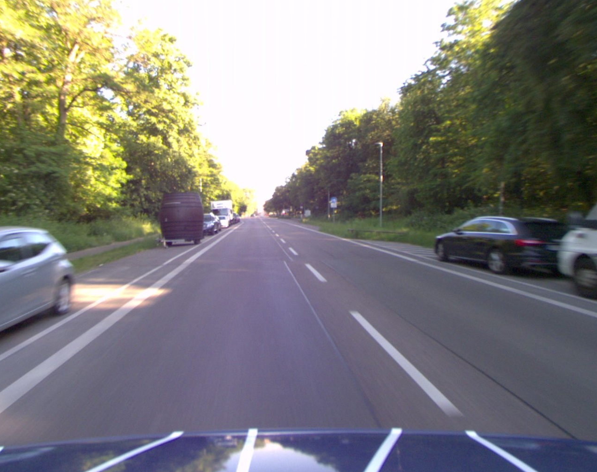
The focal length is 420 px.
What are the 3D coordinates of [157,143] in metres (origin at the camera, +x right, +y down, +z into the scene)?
(-13.71, -8.93, 39.17)

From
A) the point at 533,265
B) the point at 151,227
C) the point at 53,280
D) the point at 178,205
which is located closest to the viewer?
the point at 53,280

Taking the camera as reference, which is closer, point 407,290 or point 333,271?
point 407,290

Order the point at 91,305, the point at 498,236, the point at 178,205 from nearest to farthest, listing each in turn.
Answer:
the point at 91,305 < the point at 498,236 < the point at 178,205

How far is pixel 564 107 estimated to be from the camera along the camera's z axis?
12542 millimetres

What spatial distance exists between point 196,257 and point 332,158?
152 ft

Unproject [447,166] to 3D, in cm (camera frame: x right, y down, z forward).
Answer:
(1125, -546, 3426)

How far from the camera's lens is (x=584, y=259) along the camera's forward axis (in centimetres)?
842

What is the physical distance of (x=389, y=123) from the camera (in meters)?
50.9

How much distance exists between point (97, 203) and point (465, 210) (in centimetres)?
2599

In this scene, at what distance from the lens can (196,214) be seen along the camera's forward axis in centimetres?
2134

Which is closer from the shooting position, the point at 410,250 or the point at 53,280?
the point at 53,280

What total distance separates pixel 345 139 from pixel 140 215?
98.2ft

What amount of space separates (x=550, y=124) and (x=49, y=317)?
47.4ft

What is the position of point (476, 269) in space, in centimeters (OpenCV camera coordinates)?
(488, 91, 1258)

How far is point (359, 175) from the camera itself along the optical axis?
2134 inches

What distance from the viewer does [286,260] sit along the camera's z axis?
1398 cm

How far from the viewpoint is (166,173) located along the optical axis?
43.0 m

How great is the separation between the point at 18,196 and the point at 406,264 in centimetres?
1817

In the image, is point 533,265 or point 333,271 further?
point 333,271

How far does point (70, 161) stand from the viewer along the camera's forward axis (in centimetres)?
2138

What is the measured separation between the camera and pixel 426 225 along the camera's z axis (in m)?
32.6

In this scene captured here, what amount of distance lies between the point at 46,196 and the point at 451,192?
27.1m
